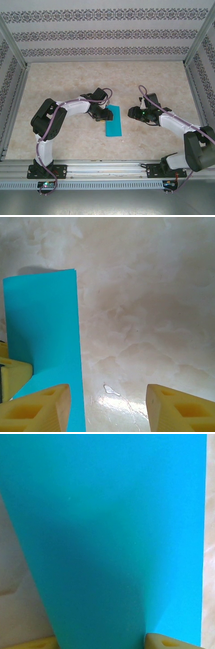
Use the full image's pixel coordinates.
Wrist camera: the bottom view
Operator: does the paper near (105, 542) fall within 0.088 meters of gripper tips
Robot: Yes
